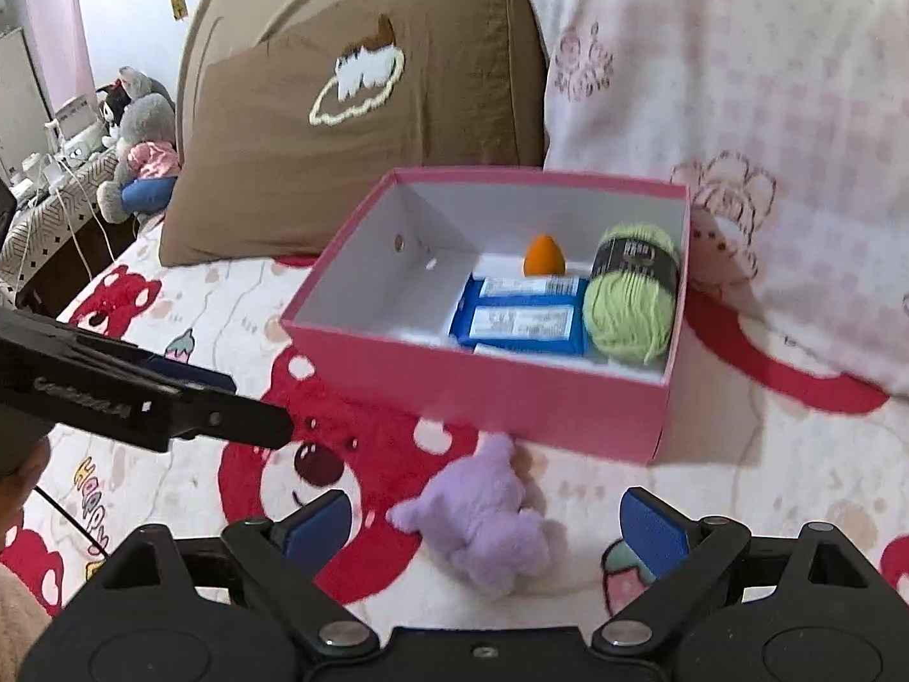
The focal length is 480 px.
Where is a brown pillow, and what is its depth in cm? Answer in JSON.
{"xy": [434, 58], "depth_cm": 38.0}
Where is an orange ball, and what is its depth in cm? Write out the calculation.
Pixel: (544, 260)
Opposite edges: (544, 234), (544, 275)
Size in pixels = 275 - 234 = 41 px
Physical size ≈ 3.6 cm
Distance from the camera = focal length × physical size / size in pixels = 480 × 3.6 / 41 = 42.1 cm
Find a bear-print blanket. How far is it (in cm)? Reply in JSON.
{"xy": [775, 442], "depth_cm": 30.6}
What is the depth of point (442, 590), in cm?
30.1
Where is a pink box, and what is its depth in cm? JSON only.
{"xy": [369, 315], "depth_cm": 44.1}
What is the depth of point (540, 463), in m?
0.345
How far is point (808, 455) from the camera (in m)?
0.293
